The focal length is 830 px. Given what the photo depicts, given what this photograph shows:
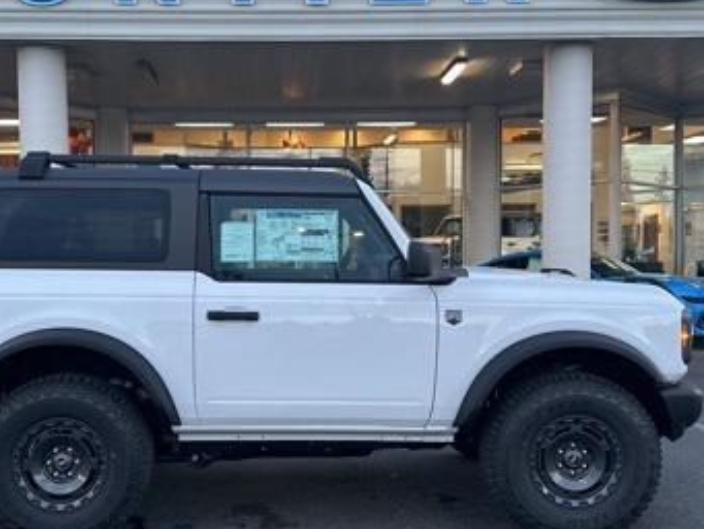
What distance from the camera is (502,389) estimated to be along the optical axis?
15.4ft

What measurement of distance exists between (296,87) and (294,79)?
760mm

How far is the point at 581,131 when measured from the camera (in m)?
11.8

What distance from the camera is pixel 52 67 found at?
11136 mm

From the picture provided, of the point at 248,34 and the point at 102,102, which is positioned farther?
the point at 102,102

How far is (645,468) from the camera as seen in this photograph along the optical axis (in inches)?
174

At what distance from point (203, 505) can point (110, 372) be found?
44.1 inches

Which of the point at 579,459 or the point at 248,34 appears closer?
the point at 579,459

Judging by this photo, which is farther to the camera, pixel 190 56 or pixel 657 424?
pixel 190 56

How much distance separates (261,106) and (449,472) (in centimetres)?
1212

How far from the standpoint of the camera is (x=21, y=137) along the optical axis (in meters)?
11.2

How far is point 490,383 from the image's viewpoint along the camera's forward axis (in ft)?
14.6

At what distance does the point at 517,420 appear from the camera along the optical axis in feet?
14.5

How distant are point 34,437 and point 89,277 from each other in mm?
873

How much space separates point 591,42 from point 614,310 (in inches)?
317

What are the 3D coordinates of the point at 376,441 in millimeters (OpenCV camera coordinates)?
(130, 958, 4519)

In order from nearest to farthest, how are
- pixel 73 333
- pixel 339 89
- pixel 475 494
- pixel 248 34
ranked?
pixel 73 333, pixel 475 494, pixel 248 34, pixel 339 89

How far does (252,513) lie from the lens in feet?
16.0

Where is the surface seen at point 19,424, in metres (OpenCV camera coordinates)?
(-1.70, 0.82, 4.14)

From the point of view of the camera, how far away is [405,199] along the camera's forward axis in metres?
17.6

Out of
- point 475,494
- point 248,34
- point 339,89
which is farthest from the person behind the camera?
point 339,89

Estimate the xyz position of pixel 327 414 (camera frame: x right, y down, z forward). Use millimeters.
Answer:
(-135, 799, 4429)

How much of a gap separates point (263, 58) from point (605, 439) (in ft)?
31.3
